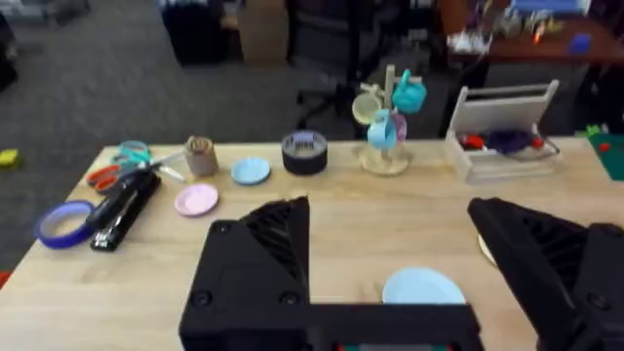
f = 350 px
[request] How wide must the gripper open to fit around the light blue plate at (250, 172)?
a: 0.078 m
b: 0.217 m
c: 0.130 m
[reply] a
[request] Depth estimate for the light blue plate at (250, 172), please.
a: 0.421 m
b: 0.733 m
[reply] b
